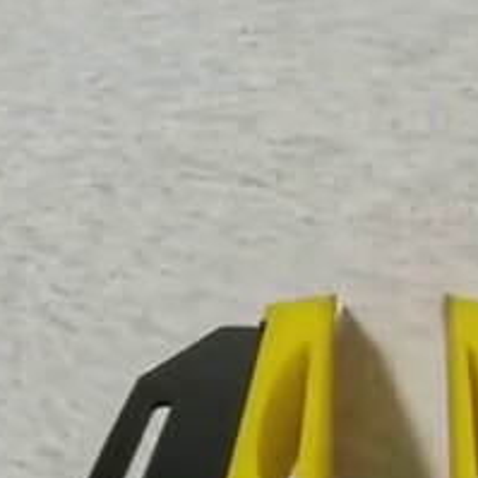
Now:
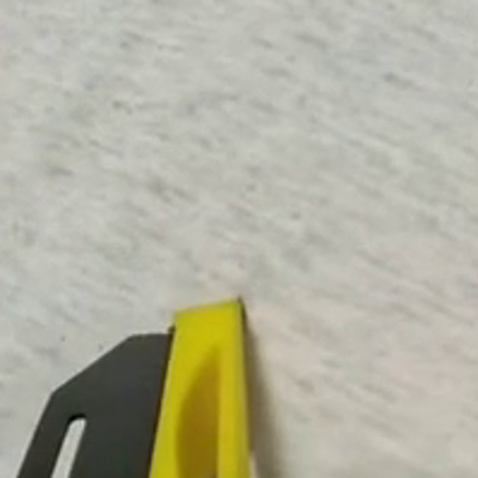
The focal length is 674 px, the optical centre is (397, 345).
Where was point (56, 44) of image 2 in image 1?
out of view
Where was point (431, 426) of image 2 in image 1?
out of view
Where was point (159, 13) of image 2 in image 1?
out of view
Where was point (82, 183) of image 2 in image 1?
out of view
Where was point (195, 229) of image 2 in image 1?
out of view
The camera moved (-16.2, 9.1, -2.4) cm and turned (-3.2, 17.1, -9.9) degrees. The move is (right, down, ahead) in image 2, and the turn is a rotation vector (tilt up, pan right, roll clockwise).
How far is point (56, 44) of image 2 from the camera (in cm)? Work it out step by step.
In image 1: out of view, so can't triangulate
Estimated depth: about 19.0 cm
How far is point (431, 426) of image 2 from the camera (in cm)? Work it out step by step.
In image 1: out of view, so can't triangulate
Estimated depth: about 17.4 cm
